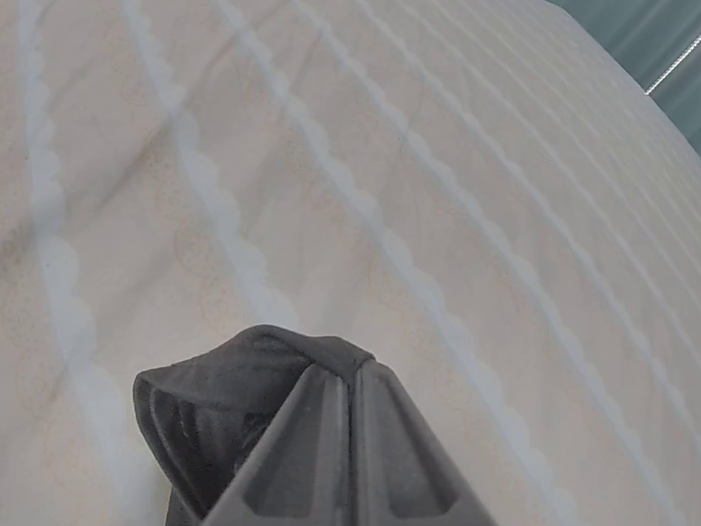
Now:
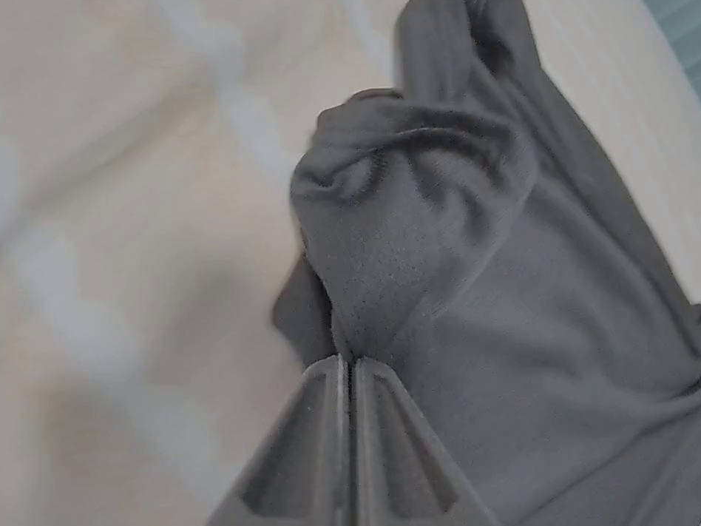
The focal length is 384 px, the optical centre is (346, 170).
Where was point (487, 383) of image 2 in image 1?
out of view
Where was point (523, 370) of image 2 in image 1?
out of view
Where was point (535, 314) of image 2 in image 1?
out of view
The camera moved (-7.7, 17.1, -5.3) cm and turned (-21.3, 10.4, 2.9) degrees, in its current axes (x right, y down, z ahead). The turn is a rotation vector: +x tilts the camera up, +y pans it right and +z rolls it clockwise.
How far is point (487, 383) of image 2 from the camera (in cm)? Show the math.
In image 1: out of view, so can't triangulate
Depth ~ 13.1 cm
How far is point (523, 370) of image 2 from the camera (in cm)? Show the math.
In image 1: out of view, so can't triangulate
Depth ~ 14.1 cm
